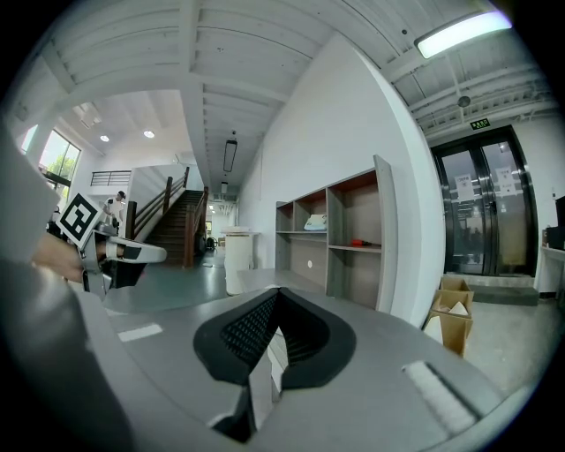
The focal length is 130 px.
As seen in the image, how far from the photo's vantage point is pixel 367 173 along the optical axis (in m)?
0.422

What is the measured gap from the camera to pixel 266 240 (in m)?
1.762

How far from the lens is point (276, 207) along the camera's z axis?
1.138 m

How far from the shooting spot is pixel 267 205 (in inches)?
69.37

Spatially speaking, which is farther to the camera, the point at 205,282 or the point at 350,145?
the point at 205,282

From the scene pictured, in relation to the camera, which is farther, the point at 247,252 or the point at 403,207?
the point at 247,252

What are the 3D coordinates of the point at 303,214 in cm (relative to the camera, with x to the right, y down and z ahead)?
(14.2, -6.7, 89.7)

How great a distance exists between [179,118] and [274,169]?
160.38 inches

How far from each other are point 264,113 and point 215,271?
114.01 inches

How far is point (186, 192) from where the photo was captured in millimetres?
4860

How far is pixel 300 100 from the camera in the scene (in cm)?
107.0

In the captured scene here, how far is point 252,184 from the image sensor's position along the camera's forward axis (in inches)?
106.29

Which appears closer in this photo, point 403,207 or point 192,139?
point 403,207

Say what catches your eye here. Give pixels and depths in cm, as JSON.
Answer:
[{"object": "desk", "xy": [255, 278], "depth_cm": 89.3}]

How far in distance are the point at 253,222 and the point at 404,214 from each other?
7.424ft

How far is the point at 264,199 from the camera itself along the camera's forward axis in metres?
1.906

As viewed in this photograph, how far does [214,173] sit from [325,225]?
401.5 centimetres

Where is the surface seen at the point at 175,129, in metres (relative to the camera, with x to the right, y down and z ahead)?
(-3.530, -3.127, 3.142)
